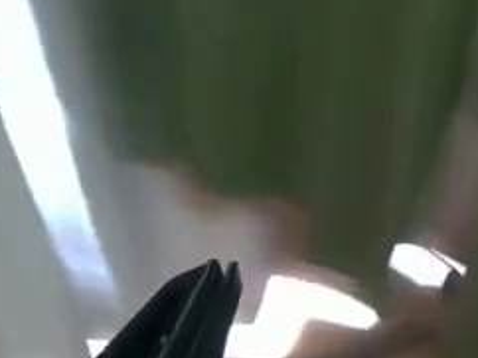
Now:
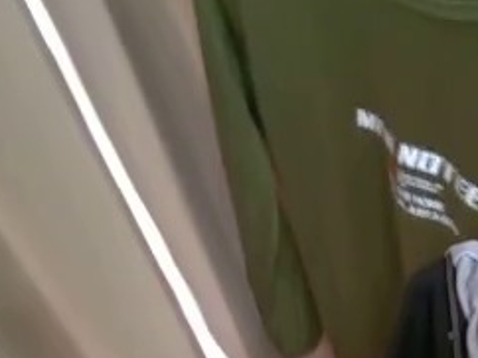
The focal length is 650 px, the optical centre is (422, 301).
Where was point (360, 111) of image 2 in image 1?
out of view
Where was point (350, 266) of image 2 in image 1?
[223, 7]
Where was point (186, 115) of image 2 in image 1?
out of view
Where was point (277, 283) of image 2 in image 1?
[127, 30]
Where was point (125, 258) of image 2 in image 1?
out of view
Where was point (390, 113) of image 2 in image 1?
out of view
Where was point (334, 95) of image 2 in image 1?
out of view
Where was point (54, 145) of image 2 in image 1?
out of view
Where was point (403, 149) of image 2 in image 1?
out of view
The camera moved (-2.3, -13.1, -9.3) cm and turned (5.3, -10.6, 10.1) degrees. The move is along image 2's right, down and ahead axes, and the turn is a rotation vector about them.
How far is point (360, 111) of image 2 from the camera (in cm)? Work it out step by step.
Match in image 1: out of view, so can't triangulate
Depth by eye ≈ 54.5 cm
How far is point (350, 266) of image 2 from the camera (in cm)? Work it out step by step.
Match in image 1: (223, 7)
Lens distortion: small
Without the rotation = (223, 7) rotated by (-5.3, 10.6, -10.1) degrees = (314, 113)
Shift in y = 113 - 266 = -153 px
Pixels from centre = 113 - 301 = -188 px
Depth = (focal length · move down - pixels from centre · move ahead) / shift = (650 · (-13.1) - (-188) · (-9.3)) / (-153) = (-8515 - 1748.4) / (-153) = -10263.4 / (-153) = 67.1 cm
